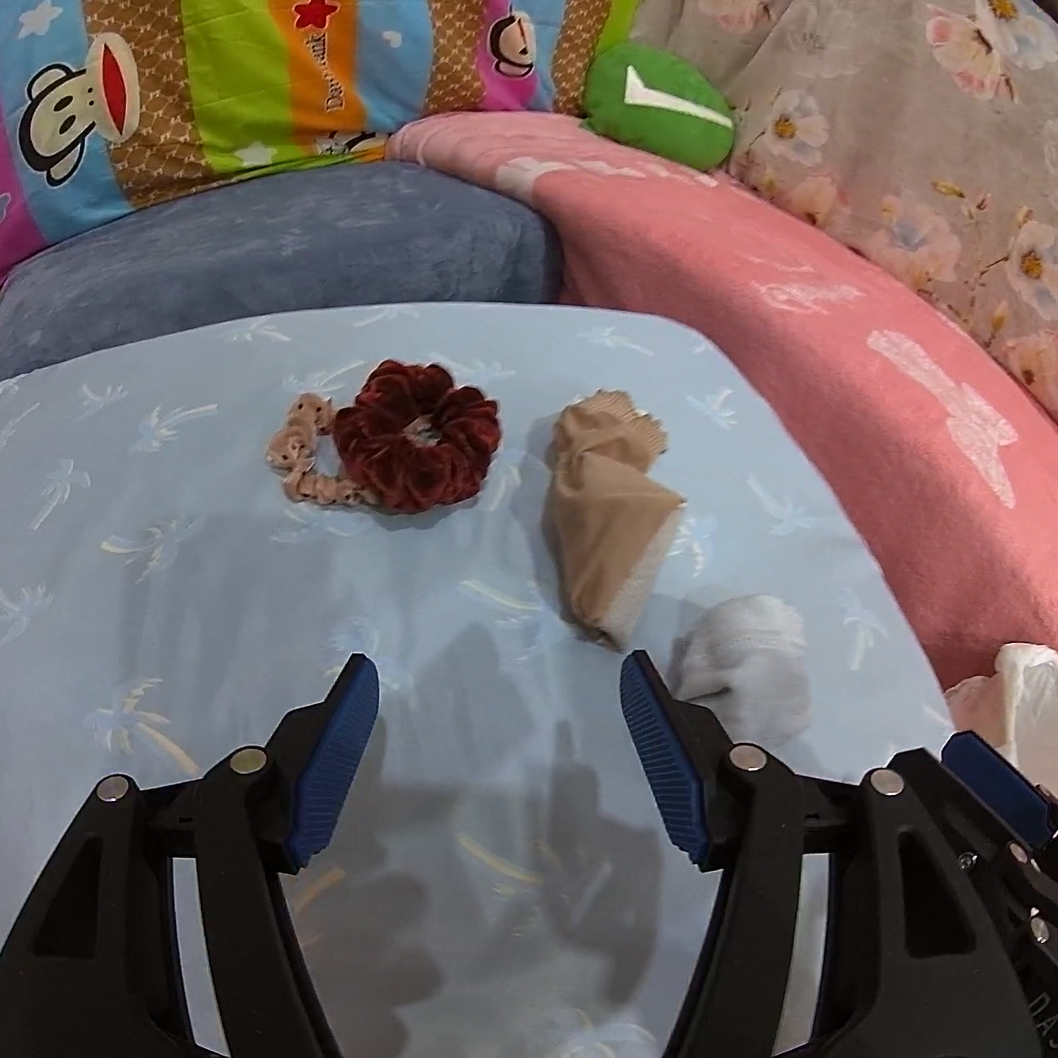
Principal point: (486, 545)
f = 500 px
Please state where the beige sock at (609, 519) is relative to the camera as three numbers (x, y, z) in cm, using axes x right, y forward, z up. Answer: (4.1, 18.3, 0.5)
